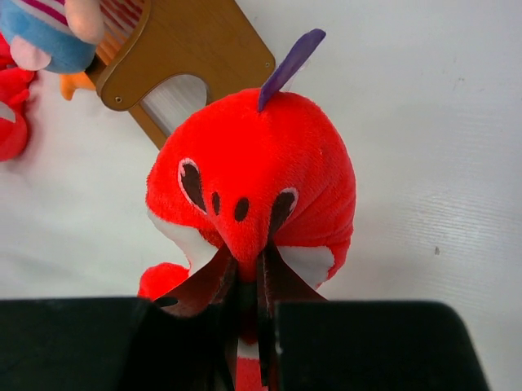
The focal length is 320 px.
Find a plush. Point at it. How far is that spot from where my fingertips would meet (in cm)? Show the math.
Where the fingertips would meet: pixel (251, 239), depth ≈ 14.9 cm
Plush: pixel (254, 171), depth ≈ 11.3 cm
Forward = object depth − fingertip depth = 11.3 − 14.9 = -3.6 cm
Right of the fingertips ≈ 0.2 cm
Down from the fingertips ≈ -2.8 cm
Distance = √(forward² + right² + down²) = √((-3.6)² + 0.2² + (-2.8)²) = 4.6 cm
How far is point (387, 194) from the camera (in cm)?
33.1
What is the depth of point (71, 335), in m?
0.03
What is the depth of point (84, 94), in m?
0.55
